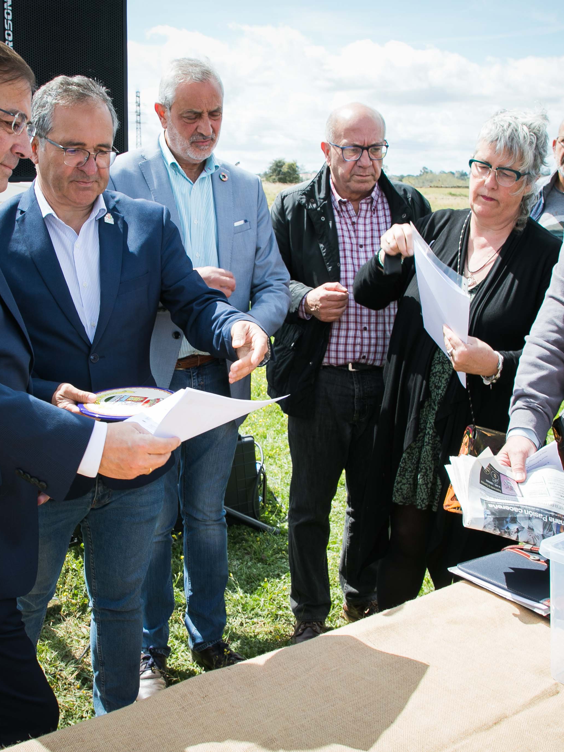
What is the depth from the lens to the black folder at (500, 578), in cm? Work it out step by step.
Edges: (448, 568), (549, 614)
Physical size parallel to the image plane: about 26.4 cm
Apparent size = sqrt((549 - 448)^2 + (614 - 568)^2) = 111 px
Focal length: about 700 px
Distance from the camera = focal length * physical size / apparent size = 700 * 26.4 / 111 = 166.5 cm
